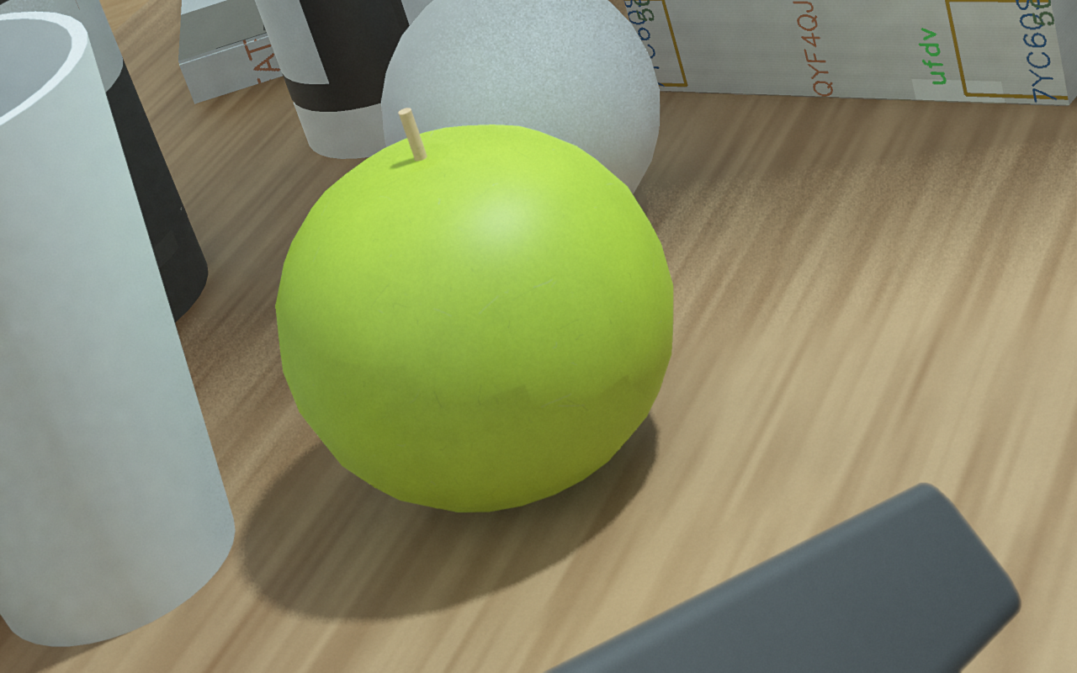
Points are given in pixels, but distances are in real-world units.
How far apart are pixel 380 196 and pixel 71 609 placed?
0.11 metres

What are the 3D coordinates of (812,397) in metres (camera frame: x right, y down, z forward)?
(0.056, 0.012, 0.444)

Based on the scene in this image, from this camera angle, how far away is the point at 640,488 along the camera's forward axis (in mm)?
434

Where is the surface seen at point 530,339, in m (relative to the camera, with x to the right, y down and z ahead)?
(-0.001, 0.001, 0.398)

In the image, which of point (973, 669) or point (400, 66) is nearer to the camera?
point (973, 669)

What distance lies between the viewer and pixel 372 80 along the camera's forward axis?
0.60 metres

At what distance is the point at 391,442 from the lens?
40.8cm

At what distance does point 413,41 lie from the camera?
506 millimetres

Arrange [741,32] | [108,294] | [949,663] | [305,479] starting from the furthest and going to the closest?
[741,32], [305,479], [108,294], [949,663]

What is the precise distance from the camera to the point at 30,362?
1.325 ft

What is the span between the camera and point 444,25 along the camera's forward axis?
0.50 meters

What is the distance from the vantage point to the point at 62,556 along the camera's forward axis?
42.8 centimetres

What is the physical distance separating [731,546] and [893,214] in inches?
4.74

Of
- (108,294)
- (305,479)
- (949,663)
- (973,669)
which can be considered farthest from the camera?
(305,479)

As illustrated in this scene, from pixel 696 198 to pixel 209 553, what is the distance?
15.6 cm

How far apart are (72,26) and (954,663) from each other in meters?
0.26

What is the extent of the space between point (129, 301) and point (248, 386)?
100 mm

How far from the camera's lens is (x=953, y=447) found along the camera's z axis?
41.6 centimetres

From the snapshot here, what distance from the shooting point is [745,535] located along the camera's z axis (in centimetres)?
41.1

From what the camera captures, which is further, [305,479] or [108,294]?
[305,479]

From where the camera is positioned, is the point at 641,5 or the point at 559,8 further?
the point at 641,5

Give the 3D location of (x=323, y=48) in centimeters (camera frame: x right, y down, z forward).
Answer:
(-5.8, -7.8, 59.3)

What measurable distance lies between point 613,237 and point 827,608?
0.21m
